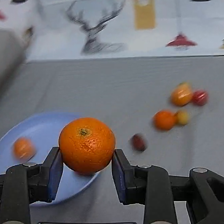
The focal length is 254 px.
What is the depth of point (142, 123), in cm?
44.9
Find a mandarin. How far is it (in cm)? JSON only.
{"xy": [87, 144], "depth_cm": 13.1}
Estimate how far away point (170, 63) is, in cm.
58.4
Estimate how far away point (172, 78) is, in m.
0.536
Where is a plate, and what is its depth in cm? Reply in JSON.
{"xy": [9, 139], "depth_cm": 45.1}
